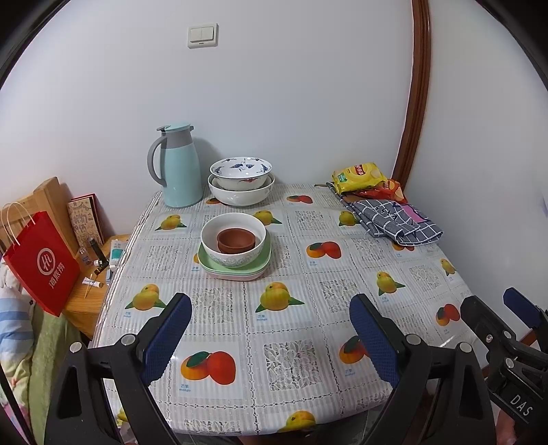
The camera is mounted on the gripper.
Input: Is the white bowl @ (x=223, y=221) or the light blue thermos jug @ (x=179, y=178) the nearer one?
A: the light blue thermos jug
B: the white bowl
Output: B
Input: The white bowl @ (x=223, y=221) width?
A: 6 centimeters
B: 12 centimeters
C: 3 centimeters
D: 1 centimeter
Output: B
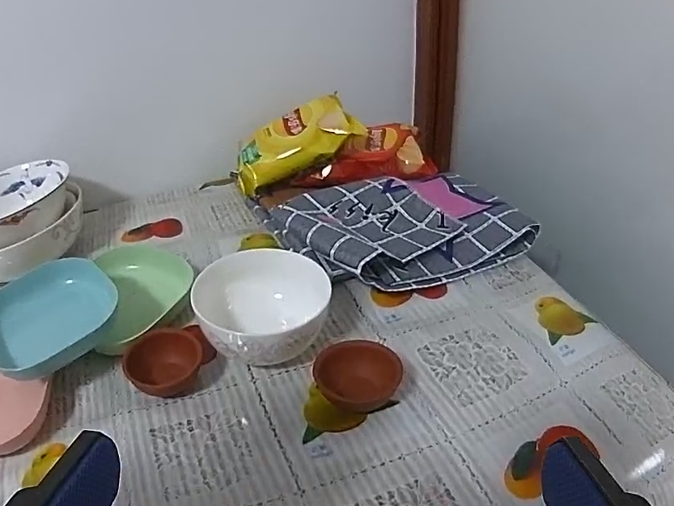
Input: Is the white bowl @ (x=260, y=303) or the cloth @ (x=391, y=234) the nearer one?
A: the white bowl
B: the cloth
Output: A
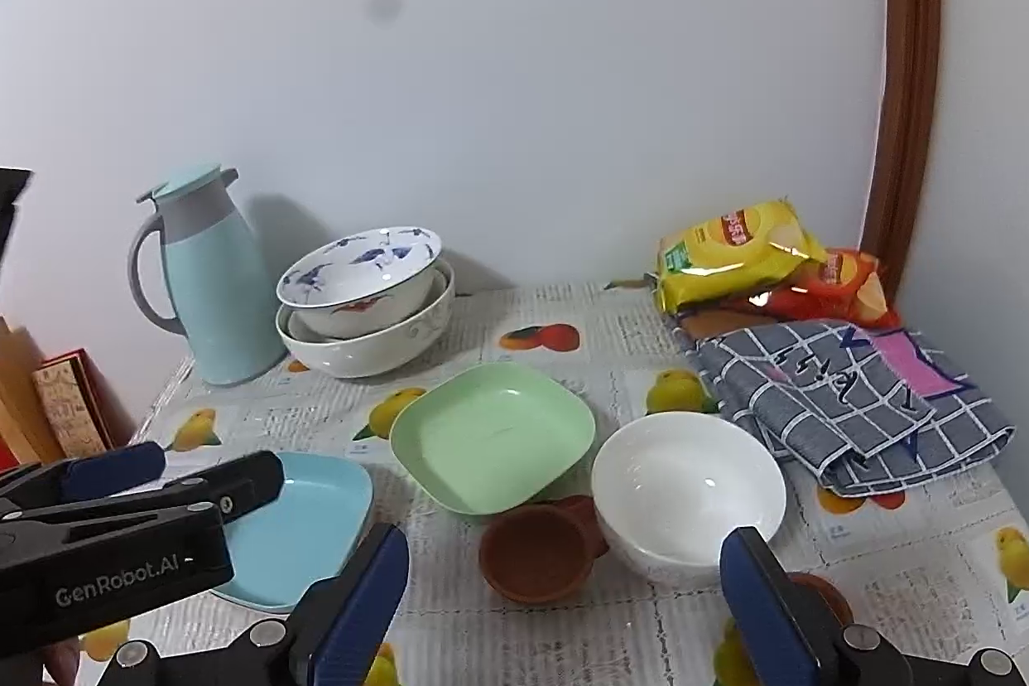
Input: Is the white bowl @ (x=676, y=479) or the green plate @ (x=488, y=437) the nearer one?
A: the green plate
B: the white bowl
Output: B
